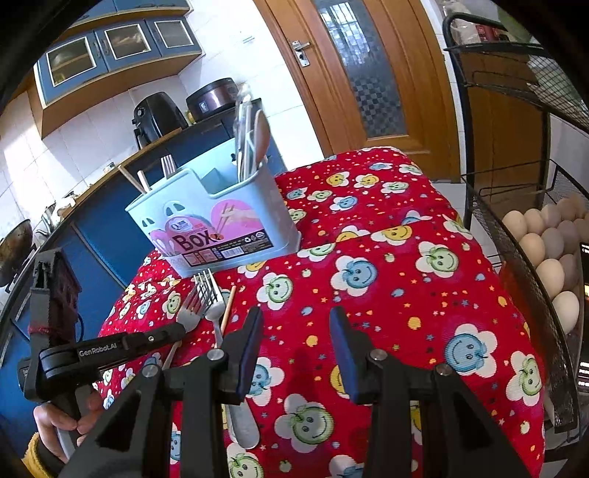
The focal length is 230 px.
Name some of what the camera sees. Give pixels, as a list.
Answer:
- egg rack (545, 249)

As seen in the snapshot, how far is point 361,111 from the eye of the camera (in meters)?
1.061

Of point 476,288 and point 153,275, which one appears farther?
point 153,275

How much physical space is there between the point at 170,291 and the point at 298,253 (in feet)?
0.619

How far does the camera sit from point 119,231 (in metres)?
0.574

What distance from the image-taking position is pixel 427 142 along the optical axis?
1023mm

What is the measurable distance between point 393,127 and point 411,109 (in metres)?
0.165

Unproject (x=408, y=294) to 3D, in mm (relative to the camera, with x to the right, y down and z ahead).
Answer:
(84, 29, 152)

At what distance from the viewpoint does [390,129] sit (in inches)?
42.47

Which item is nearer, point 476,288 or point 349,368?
point 349,368

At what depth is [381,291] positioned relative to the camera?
6.47 inches

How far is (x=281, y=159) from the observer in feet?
4.723

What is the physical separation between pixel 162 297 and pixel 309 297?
0.707ft

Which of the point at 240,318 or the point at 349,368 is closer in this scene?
the point at 349,368

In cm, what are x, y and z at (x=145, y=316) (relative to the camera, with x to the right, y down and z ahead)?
(-21.3, 8.7, 26.1)

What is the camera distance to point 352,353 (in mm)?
81

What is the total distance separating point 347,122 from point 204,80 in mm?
1041

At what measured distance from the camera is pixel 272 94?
1132 mm
